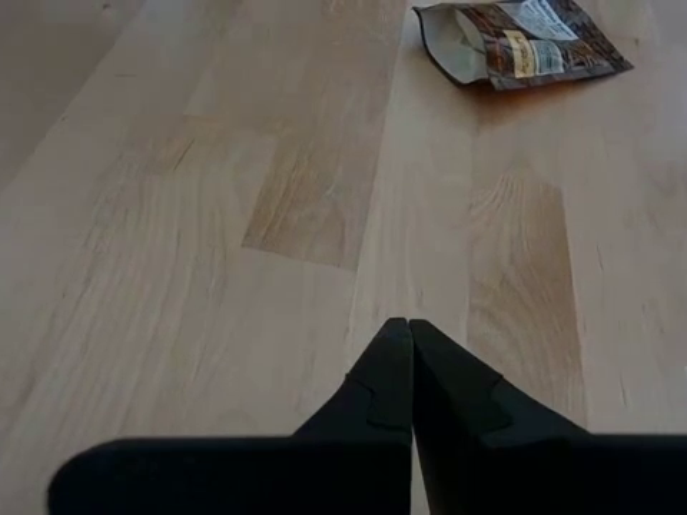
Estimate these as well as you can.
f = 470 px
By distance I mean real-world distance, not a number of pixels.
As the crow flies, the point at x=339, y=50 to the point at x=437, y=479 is 0.216 meters.
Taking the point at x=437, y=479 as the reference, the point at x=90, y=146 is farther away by 0.107 meters.
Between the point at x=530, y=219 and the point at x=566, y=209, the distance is 0.020 meters.
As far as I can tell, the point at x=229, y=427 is 0.138 meters from the camera.
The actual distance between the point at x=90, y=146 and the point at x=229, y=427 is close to 0.123 meters.
